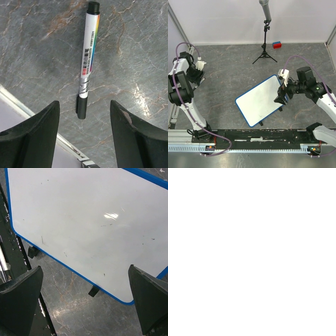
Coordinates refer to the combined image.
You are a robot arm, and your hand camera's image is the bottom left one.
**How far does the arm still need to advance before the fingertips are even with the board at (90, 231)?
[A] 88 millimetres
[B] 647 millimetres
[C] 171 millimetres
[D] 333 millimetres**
[A] 88 millimetres

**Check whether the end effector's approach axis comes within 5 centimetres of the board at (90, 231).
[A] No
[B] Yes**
[B] Yes

